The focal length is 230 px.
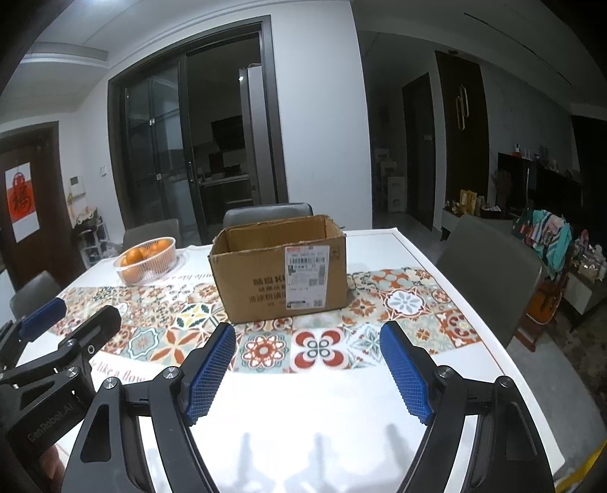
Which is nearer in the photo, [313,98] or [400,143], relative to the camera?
[313,98]

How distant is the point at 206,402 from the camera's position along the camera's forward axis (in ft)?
0.244

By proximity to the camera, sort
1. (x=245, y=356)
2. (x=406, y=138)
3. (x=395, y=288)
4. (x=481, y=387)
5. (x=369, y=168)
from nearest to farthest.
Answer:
1. (x=481, y=387)
2. (x=245, y=356)
3. (x=395, y=288)
4. (x=369, y=168)
5. (x=406, y=138)

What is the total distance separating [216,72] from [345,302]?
3.714 m

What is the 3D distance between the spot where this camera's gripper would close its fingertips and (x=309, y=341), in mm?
266

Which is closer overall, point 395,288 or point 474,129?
point 395,288

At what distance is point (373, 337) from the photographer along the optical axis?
368 millimetres

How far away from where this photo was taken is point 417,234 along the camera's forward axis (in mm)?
2639

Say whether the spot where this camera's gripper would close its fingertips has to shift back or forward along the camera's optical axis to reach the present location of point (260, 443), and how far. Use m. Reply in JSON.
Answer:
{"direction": "forward", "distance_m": 0.087}

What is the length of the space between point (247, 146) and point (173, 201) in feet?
2.527

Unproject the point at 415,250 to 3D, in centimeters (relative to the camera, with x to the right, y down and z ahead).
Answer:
(32.0, -3.1, 63.5)

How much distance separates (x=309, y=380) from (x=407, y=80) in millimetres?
3817

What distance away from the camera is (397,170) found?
11.142 ft

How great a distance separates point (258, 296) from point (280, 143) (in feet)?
4.333

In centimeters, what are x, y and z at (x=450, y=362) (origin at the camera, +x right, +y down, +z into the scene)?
(22.3, 15.7, 28.9)

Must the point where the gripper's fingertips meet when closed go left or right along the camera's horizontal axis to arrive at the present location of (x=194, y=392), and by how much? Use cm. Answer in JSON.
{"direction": "left", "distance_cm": 4.1}

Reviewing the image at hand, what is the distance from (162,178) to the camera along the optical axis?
1.595m

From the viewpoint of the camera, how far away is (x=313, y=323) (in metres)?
0.417

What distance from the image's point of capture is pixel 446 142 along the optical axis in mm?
1953

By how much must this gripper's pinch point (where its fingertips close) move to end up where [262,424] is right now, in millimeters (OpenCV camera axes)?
(-57, 172, 112)

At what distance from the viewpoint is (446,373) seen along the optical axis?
0.227ft

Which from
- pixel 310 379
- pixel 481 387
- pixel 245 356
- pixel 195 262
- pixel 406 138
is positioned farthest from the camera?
pixel 406 138

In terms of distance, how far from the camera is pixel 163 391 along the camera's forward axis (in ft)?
0.200

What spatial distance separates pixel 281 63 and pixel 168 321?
1618mm

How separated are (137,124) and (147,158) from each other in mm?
353

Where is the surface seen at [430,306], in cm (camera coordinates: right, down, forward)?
(24.7, 9.0, 41.7)

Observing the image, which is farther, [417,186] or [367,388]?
[417,186]
